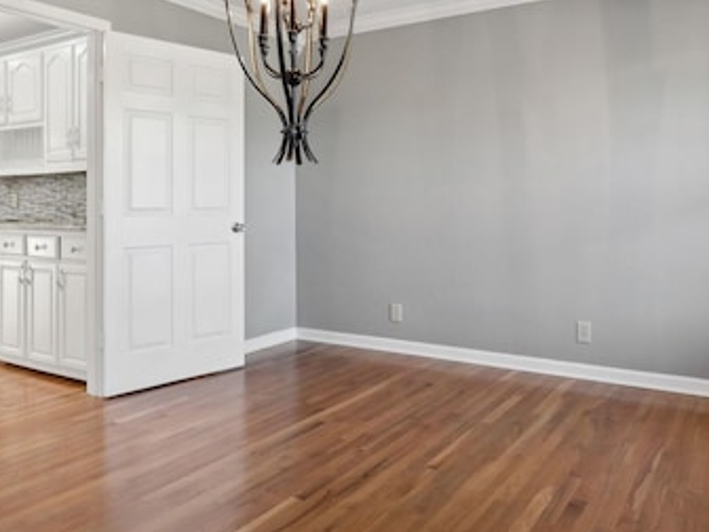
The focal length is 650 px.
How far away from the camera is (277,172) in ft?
17.4

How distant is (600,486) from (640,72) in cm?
253

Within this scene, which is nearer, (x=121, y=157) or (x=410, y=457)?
(x=410, y=457)

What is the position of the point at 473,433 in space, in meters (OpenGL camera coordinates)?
(0.60, -0.83, -3.32)

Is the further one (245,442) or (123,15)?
(123,15)

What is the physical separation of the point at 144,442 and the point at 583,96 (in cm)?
328

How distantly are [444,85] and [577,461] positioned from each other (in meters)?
2.81

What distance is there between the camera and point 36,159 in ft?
18.7

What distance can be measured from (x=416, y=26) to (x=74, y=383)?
3450mm

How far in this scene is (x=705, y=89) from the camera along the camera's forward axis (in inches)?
146

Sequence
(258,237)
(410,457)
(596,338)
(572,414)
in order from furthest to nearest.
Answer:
(258,237) > (596,338) > (572,414) > (410,457)

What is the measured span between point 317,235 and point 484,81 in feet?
6.05

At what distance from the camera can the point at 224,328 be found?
4.57m

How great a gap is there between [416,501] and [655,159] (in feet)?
8.50

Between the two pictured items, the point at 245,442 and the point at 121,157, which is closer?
the point at 245,442

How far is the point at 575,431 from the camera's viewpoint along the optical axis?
3321 mm

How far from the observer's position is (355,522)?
7.98 feet

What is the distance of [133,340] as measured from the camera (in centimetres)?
406

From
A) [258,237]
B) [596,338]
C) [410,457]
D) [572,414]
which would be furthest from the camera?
[258,237]

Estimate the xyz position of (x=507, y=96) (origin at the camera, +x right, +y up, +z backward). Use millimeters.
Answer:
(1064, 1183, -4408)

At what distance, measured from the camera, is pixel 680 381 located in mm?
3941

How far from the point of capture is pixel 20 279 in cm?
464

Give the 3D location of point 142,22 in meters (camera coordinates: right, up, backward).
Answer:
(-1.36, 1.57, -4.12)
